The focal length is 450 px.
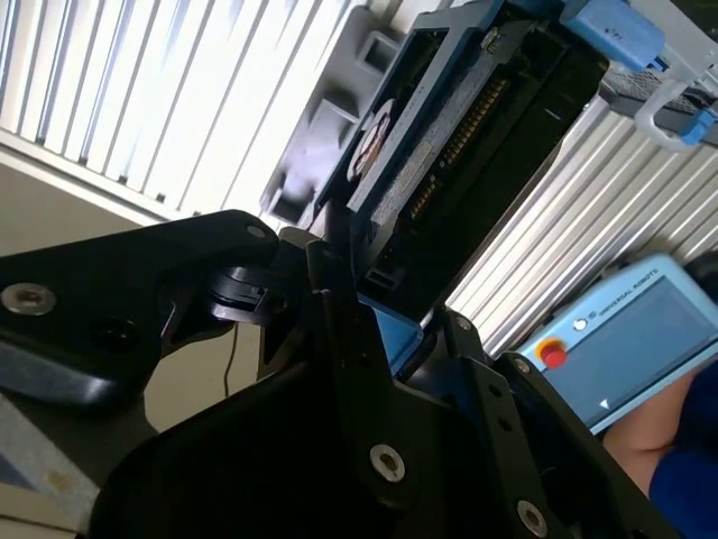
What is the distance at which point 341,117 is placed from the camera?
16.89 inches

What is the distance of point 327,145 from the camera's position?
1.457ft

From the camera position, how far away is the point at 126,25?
388mm

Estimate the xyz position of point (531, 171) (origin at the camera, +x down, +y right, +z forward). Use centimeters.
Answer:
(-2.5, 4.6, 11.7)

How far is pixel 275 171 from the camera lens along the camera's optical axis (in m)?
0.457

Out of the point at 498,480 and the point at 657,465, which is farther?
the point at 657,465

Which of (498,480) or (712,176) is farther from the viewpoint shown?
(712,176)

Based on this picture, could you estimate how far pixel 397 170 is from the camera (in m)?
0.143

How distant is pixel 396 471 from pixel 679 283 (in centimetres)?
58.7

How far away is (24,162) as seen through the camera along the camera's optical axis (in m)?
0.449

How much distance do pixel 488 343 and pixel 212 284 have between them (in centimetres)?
54.5

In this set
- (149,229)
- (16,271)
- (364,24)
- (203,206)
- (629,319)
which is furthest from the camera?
(629,319)

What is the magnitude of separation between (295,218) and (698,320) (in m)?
0.517

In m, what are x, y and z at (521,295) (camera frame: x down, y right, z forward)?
(0.036, 0.206, 0.558)

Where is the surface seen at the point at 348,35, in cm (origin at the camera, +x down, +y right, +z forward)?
(-20.7, -0.8, 39.5)

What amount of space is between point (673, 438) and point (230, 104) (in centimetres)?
86.0

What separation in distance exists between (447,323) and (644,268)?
1.578ft

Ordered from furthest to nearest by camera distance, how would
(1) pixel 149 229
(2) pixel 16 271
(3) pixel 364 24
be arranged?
(3) pixel 364 24 > (1) pixel 149 229 > (2) pixel 16 271

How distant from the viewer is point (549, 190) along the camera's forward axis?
1.584 ft

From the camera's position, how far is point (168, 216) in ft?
1.596

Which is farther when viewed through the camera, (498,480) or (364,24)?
(364,24)

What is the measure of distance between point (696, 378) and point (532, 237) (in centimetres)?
52.3

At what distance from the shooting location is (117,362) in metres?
0.065
